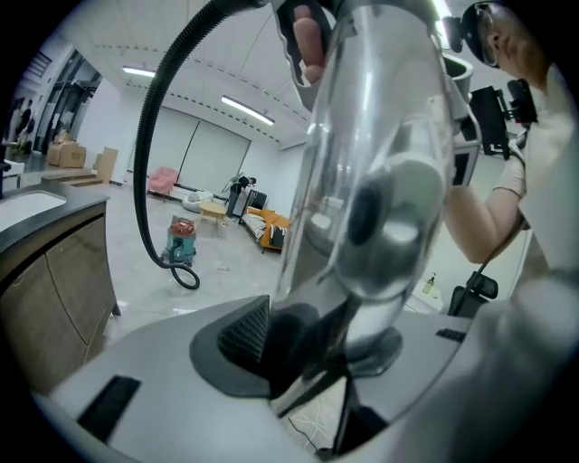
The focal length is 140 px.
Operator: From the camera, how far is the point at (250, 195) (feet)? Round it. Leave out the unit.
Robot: 12
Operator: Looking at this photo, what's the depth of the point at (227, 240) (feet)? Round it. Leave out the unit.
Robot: 8
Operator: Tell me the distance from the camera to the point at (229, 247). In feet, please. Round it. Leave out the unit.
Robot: 7
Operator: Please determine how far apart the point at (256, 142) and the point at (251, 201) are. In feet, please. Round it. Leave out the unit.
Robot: 7
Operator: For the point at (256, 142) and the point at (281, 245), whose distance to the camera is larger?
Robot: point at (256, 142)
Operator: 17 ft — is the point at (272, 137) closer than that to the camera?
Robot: yes
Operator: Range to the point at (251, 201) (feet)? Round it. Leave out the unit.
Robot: 13
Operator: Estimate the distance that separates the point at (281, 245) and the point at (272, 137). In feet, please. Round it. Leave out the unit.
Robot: 12
